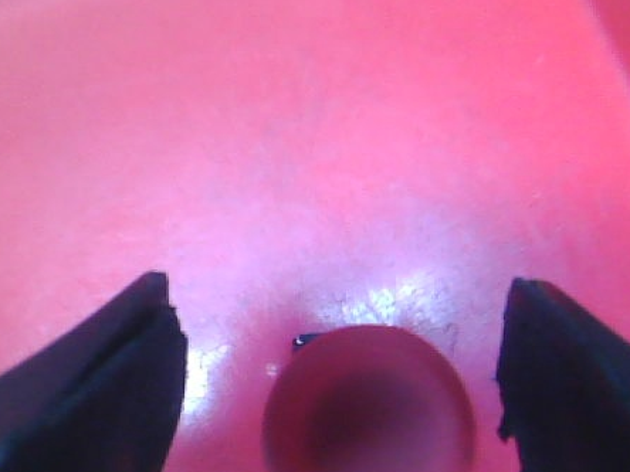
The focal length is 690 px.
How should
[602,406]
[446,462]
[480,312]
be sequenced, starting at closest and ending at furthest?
[602,406] < [446,462] < [480,312]

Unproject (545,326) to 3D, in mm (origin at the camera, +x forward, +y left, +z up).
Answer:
(99, -32, -13)

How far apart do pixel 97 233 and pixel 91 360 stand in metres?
0.126

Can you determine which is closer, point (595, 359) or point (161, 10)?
point (595, 359)

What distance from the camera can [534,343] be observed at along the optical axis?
10.3cm

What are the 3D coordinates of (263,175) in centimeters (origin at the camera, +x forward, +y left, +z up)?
(20.7, 1.5, 1.8)

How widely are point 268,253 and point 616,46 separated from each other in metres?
0.125

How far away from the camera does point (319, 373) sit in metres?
0.127

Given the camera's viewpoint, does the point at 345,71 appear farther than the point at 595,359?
Yes

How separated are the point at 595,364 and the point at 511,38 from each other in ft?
0.497

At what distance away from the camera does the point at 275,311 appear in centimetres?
20.1

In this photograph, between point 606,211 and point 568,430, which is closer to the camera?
point 568,430

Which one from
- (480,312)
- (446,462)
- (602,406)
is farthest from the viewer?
(480,312)

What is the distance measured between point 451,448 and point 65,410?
0.072m

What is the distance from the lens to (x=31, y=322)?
0.661 feet

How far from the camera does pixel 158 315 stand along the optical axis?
0.335 ft

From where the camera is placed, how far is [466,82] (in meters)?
0.211

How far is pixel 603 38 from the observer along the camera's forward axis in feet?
0.691

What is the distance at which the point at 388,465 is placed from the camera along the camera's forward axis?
0.410ft

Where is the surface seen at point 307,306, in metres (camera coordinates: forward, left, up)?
(0.201, 0.002, -0.020)

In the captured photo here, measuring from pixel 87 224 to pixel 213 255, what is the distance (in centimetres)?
3.7

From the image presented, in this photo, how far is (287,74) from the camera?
0.211 meters

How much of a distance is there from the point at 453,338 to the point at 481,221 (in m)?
0.035
